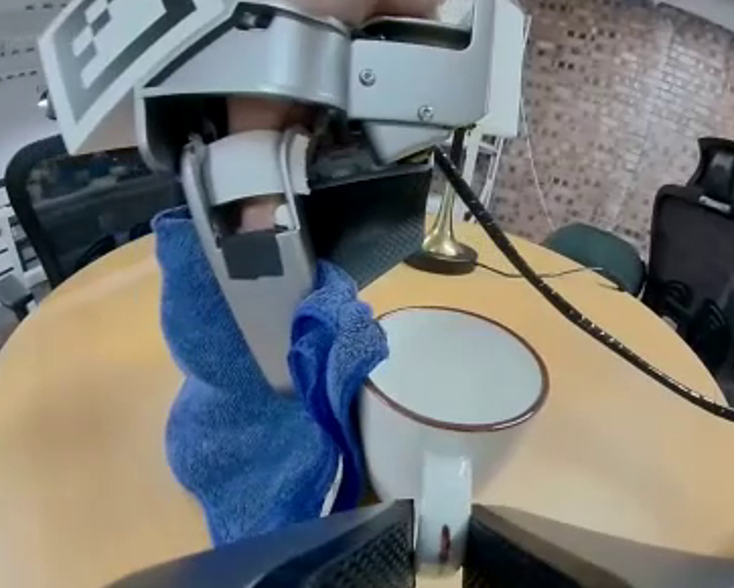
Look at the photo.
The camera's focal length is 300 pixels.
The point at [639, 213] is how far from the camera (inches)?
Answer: It's 62.0 inches away.
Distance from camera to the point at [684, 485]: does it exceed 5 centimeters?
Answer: Yes
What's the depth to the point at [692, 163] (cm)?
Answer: About 128.5 centimeters.
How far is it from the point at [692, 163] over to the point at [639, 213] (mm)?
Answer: I'd say 517 millimeters.
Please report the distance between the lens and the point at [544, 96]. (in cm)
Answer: 171.6 centimeters.
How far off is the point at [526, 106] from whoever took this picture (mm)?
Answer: About 1801 millimeters.
